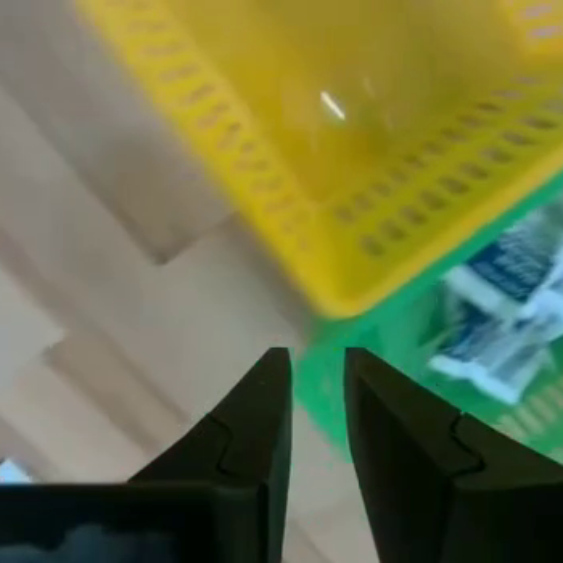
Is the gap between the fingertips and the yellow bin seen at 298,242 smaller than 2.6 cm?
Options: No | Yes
No

